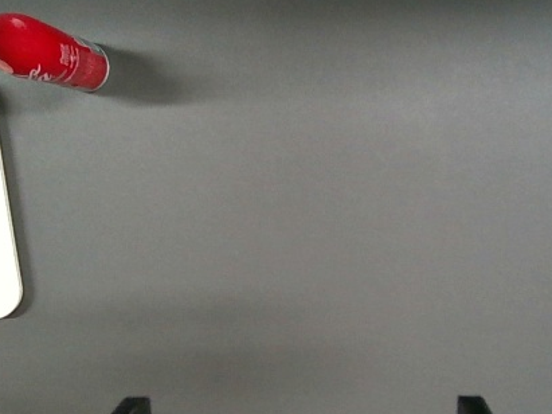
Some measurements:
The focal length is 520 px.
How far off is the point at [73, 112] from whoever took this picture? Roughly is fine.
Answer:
0.58 m
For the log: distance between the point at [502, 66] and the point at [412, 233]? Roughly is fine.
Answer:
0.20 m
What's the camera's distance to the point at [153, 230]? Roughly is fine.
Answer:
0.58 m
